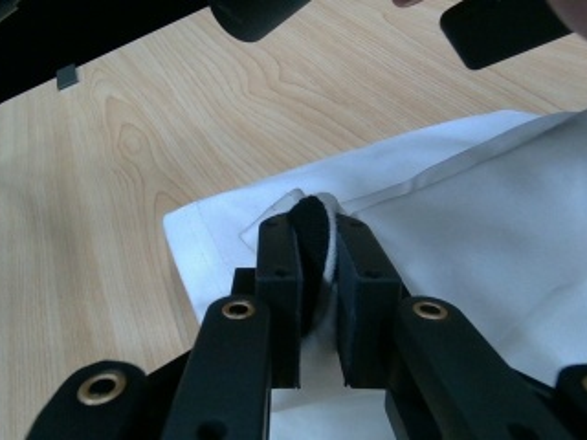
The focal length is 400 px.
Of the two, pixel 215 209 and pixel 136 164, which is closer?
pixel 215 209

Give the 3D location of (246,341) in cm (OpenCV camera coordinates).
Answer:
(-0.7, 1.9, 6.2)

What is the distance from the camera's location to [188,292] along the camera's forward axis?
0.636ft

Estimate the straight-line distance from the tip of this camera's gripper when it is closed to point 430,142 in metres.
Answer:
0.136

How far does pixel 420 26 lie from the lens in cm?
30.9

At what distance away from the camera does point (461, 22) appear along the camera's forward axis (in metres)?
0.100

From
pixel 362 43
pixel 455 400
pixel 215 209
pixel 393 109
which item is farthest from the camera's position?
pixel 362 43

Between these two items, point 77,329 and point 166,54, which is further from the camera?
point 166,54

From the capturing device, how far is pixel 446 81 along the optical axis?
259 millimetres

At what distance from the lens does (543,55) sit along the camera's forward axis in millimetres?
255

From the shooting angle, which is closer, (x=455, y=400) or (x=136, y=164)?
(x=455, y=400)

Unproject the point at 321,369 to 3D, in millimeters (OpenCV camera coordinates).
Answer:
(6, 33, 88)

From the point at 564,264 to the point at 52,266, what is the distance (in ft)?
0.827

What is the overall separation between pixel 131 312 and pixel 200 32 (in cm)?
30.4

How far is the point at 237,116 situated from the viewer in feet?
0.927

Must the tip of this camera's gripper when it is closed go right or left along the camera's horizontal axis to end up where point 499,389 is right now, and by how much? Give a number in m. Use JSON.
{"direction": "right", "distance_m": 0.024}

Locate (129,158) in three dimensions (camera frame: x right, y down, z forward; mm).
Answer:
(-117, -44, 278)

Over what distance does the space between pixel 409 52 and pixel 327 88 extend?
67 millimetres

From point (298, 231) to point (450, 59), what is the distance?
0.229m

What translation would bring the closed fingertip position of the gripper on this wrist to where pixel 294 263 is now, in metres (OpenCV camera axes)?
(-0.003, 0.002, -0.032)

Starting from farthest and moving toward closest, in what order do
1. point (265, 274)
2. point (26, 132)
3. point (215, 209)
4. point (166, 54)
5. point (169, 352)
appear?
point (166, 54) → point (26, 132) → point (215, 209) → point (169, 352) → point (265, 274)

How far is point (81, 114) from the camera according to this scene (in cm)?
33.6

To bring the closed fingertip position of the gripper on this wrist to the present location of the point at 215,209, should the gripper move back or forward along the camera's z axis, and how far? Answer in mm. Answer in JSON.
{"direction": "forward", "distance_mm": 111}

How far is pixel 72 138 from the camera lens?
31.4 cm

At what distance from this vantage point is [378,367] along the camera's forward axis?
78 millimetres

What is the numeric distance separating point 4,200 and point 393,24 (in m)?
0.326

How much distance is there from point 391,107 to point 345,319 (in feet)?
0.660
